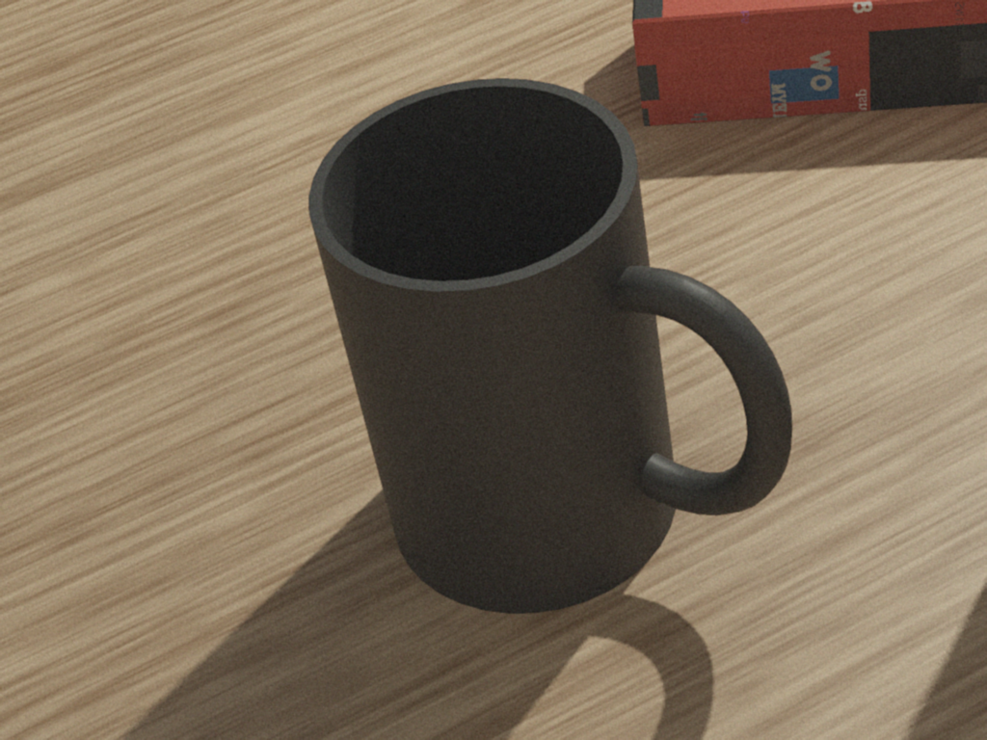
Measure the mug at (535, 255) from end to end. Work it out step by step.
Actual span ≈ 12.2 cm
Endpoints: (488, 79), (623, 582)
Span in the image = sqrt((623 - 488)^2 + (582 - 79)^2) = 521 px
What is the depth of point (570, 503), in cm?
46.4
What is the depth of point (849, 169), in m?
0.587
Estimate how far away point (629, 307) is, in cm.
43.6
